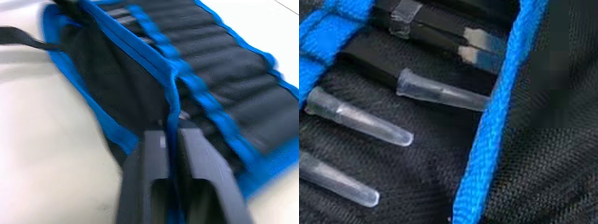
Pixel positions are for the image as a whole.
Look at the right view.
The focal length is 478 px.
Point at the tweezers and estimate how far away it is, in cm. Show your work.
Location: (389, 126)
Endpoints: (307, 97), (406, 146)
Size in pixels = √((406 - 307)² + (146 - 97)²) = 110 px
Physical size ≈ 2.4 cm
Distance = focal length × physical size / size in pixels = 478 × 2.4 / 110 = 10.4 cm
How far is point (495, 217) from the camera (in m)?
0.094
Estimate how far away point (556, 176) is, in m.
0.104
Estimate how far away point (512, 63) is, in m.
0.109
